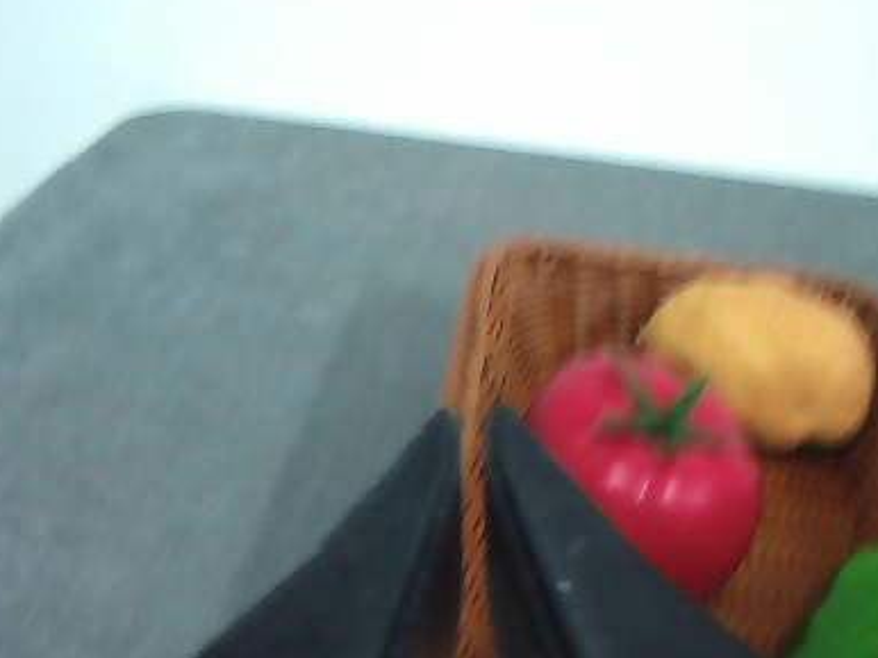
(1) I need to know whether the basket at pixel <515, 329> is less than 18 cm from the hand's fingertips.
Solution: no
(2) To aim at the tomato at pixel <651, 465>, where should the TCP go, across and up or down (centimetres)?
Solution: right 5.4, then down 12.2
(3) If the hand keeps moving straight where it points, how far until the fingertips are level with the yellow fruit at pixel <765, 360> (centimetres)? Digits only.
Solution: 25.9
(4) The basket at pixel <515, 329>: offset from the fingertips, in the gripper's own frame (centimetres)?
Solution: right 1.7, then down 14.7, then forward 30.2
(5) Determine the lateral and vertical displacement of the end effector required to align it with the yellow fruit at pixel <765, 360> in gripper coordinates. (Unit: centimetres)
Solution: right 11.5, then down 13.8
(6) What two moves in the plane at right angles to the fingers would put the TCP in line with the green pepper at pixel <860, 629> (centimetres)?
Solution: right 11.6, then down 16.4
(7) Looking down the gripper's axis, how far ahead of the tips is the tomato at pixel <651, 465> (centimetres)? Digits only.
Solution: 16.7
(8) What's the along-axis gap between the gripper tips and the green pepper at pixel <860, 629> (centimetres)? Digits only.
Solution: 14.3
